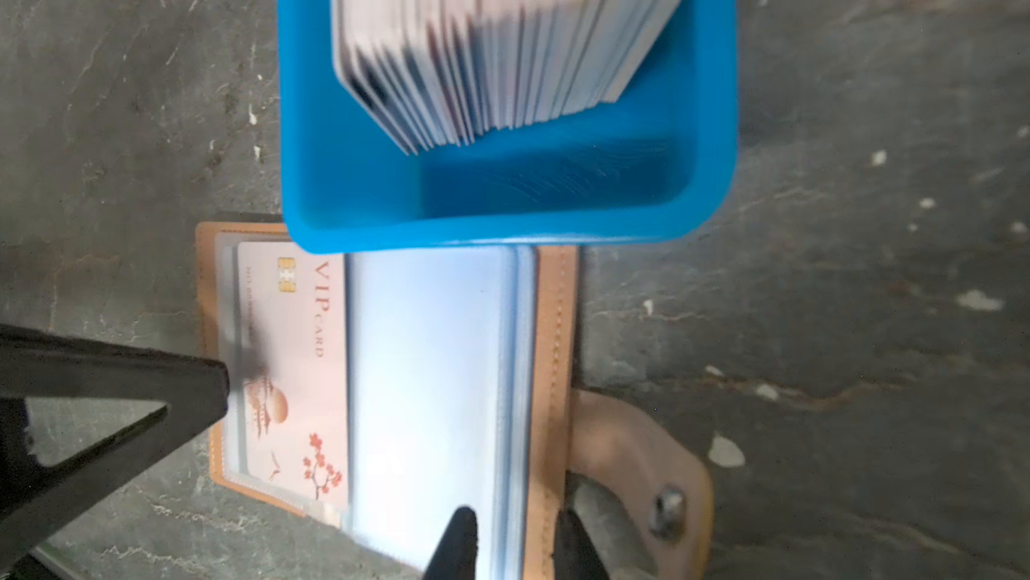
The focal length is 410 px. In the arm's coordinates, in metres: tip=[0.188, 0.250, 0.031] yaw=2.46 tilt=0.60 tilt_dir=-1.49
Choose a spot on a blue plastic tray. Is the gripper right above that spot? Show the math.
Blue plastic tray: at (623, 171)
Spot straight below the gripper: (554, 487)
Error right in the picture ≈ 0.018 m
Error up in the picture ≈ 0.080 m
Picture right, in the arm's axes = (cos(yaw), sin(yaw)) = (cos(2.46), sin(2.46)) = (-0.777, 0.630)
Picture up, in the arm's axes = (-sin(yaw), cos(yaw)) = (-0.630, -0.777)
Move = error right × picture right + error up × picture up = 0.018 × (-0.777, 0.630) + 0.080 × (-0.630, -0.777) = (-0.064, -0.051) m
Target = tip + move = (0.188, 0.250) + (-0.064, -0.051) = (0.124, 0.199) m
Length of the move = √((-0.064)² + (-0.051)²) = 0.082 m
Lined up (within 0.02 m)? 0.082 ≥ 0.02, so no
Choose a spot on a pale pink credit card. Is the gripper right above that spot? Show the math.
Pale pink credit card: at (293, 328)
Spot straight below the gripper: (554, 487)
Error right in the picture ≈ -0.097 m
Error up in the picture ≈ 0.037 m
Picture right, in the arm's axes = (cos(yaw), sin(yaw)) = (cos(2.46), sin(2.46)) = (-0.777, 0.630)
Picture up, in the arm's axes = (-sin(yaw), cos(yaw)) = (-0.630, -0.777)
Move = error right × picture right + error up × picture up = -0.097 × (-0.777, 0.630) + 0.037 × (-0.630, -0.777) = (0.052, -0.090) m
Target = tip + move = (0.188, 0.250) + (0.052, -0.090) = (0.240, 0.160) m
Length of the move = √(0.052² + (-0.090)²) = 0.104 m
Lined up (within 0.02 m)? 0.104 ≥ 0.02, so no
